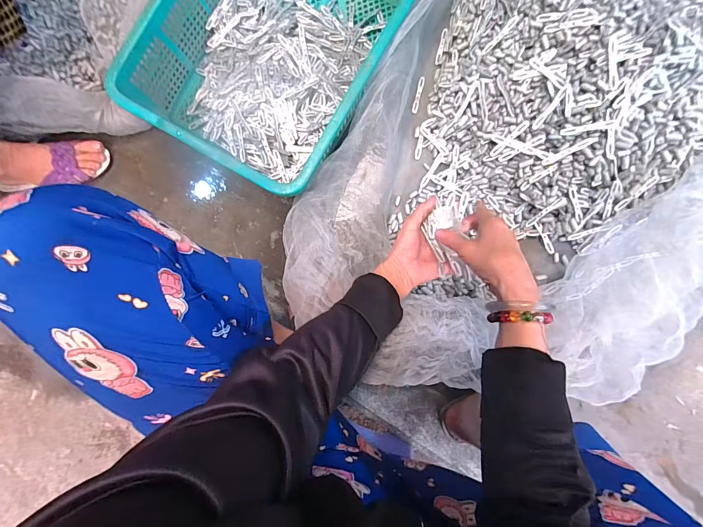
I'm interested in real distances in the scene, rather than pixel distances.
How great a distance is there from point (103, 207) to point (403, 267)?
0.323m

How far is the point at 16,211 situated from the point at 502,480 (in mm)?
430

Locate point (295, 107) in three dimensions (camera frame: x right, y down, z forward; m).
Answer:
(-0.098, -0.274, 0.564)

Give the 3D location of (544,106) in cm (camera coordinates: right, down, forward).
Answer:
(29.8, -24.3, 49.6)

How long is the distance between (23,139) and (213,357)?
683 millimetres

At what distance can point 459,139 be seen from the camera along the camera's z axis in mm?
562

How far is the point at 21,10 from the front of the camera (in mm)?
623

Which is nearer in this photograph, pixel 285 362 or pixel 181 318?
pixel 181 318

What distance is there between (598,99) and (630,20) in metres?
0.123

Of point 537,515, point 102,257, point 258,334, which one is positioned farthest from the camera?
point 258,334

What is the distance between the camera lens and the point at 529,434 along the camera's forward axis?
28.1 centimetres

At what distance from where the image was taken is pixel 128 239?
24.4cm

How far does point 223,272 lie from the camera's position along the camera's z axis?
356 millimetres

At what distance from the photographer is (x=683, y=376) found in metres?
0.540

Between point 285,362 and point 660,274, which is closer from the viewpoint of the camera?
point 285,362

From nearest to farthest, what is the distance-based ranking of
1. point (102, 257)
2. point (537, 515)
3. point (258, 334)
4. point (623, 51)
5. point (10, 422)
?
point (102, 257) < point (537, 515) < point (258, 334) < point (623, 51) < point (10, 422)

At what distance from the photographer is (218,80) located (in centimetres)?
59.7

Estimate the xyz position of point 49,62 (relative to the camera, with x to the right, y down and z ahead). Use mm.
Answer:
(-581, -385, 618)

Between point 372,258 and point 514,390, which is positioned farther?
point 372,258

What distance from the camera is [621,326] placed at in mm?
429

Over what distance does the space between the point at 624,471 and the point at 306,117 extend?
663mm

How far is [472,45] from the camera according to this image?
561mm

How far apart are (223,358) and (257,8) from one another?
2.169 ft
